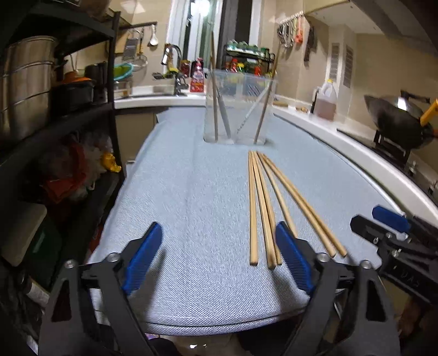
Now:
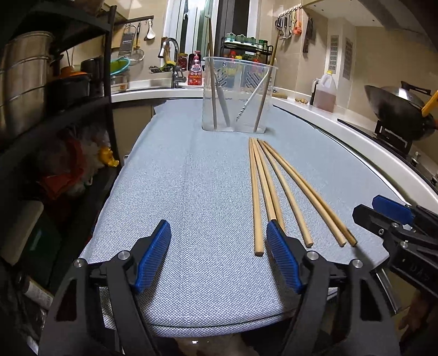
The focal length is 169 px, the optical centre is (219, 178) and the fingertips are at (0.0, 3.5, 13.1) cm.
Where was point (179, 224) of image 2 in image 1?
[182, 235]
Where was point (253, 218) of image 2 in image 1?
[249, 230]
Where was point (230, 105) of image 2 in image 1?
[231, 116]
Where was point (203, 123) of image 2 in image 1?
[205, 134]
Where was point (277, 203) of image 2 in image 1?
[273, 217]
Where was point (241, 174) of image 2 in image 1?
[239, 189]
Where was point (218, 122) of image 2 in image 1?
[219, 133]
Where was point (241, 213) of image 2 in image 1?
[238, 226]
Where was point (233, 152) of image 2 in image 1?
[233, 166]
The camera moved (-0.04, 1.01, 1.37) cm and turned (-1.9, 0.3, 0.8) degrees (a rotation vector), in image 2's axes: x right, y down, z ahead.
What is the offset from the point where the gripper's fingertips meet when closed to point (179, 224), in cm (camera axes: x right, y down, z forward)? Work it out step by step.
In image 1: (182, 235)
Lens distortion: small
Corrected for the turn = (182, 235) rotated by (1.9, -0.3, -0.8) degrees = (182, 229)
Disparity in y = 229 − 224 = 5 px, too small to triangulate
Depth by eye ≈ 12.9 cm
Right of the camera ≈ -3.2 cm
Down from the camera ≈ 3.7 cm
From the fingertips = (right, down, depth) − fingertips = (-3.2, 3.7, 12.9) − (0.0, 3.5, 13.1) = (-3.2, 0.2, -0.2) cm
Is that point where the fingertips would close? maybe
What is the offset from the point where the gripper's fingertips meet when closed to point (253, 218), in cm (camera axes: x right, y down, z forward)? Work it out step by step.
In image 1: (249, 230)
Lens distortion: small
Corrected for the turn = (249, 230) rotated by (1.9, -0.3, -0.8) degrees = (248, 223)
Disparity in x = 248 − 253 = -5 px, too small to triangulate
Depth by eye ≈ 14.4 cm
Right of the camera = (x − centre x) × depth / focal length = (253 − 219) × 14.4 / 169 = 2.9 cm
Down from the camera = (y − centre y) × depth / focal length = (218 − 178) × 14.4 / 169 = 3.4 cm
From the fingertips = (right, down, depth) − fingertips = (2.9, 3.4, 14.4) − (0.0, 3.5, 13.1) = (2.9, -0.1, 1.3) cm
Is that point where the fingertips would close? maybe
